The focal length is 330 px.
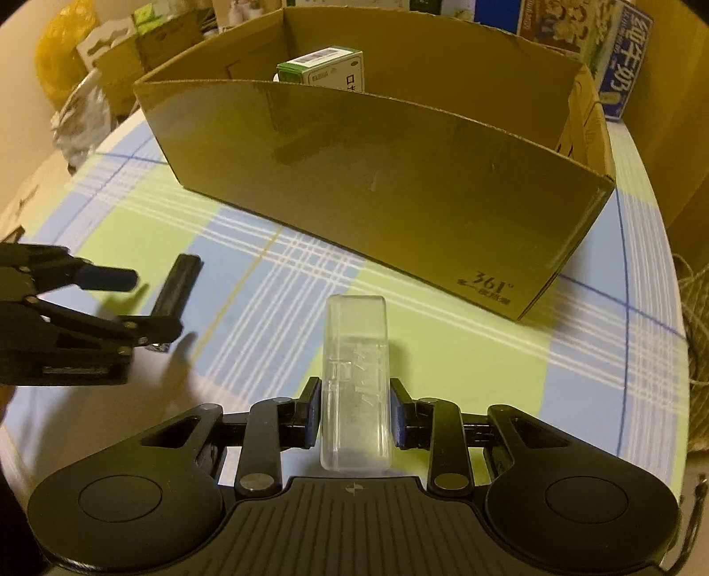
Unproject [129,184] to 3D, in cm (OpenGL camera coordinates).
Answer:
(-27.1, 14.8, -31.6)

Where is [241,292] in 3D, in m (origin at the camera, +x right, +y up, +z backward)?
(-0.082, 0.010, -0.234)

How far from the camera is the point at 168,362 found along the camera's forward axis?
0.21 meters

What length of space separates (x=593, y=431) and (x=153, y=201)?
441 millimetres

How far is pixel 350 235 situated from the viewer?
0.23m

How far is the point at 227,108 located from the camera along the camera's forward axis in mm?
169

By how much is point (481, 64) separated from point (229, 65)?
0.25 m

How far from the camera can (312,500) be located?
5.3 centimetres

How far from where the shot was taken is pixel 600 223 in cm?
25.6

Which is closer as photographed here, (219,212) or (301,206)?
(301,206)

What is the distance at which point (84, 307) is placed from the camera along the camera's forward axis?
232mm

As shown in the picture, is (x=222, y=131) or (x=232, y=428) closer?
(x=232, y=428)

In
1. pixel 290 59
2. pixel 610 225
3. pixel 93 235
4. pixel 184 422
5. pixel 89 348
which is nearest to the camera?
pixel 184 422

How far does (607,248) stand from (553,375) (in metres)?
0.15

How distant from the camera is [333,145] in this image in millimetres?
160

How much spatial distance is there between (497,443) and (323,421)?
0.190ft

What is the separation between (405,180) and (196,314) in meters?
0.17

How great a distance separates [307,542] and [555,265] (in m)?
0.17

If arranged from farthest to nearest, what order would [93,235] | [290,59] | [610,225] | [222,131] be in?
[290,59] → [93,235] → [610,225] → [222,131]

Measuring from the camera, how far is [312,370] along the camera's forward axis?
203mm

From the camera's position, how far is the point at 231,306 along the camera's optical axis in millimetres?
228

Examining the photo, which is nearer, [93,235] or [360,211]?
[360,211]

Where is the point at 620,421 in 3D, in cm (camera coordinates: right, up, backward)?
(19.2, -8.3, -17.0)
